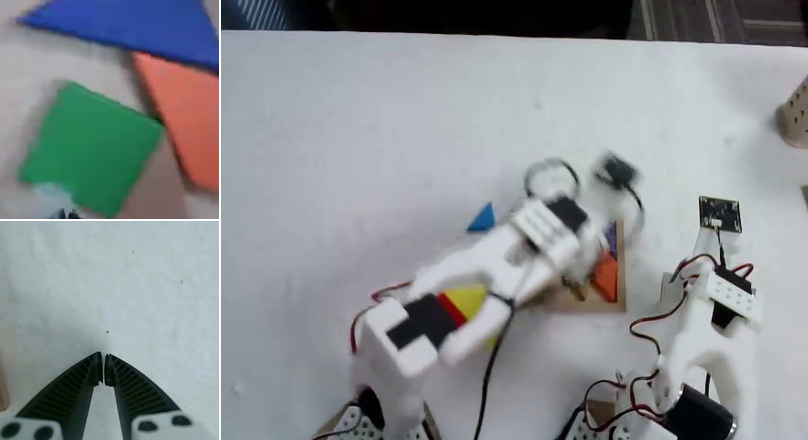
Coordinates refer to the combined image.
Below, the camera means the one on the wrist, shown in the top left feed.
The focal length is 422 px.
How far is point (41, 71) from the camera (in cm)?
13.4
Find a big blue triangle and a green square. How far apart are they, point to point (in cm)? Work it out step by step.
Big blue triangle: at (138, 6), depth ≈ 12.2 cm
Green square: at (91, 147), depth ≈ 13.5 cm
Offset across the image ≈ 4.3 cm
Depth offset = 13.5 − 12.2 = 1.3 cm
Distance = √(offset across the image² + depth offset²) = √(4.3² + 1.3²) = 4.5 cm
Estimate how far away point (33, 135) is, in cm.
13.9
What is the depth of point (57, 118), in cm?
13.2
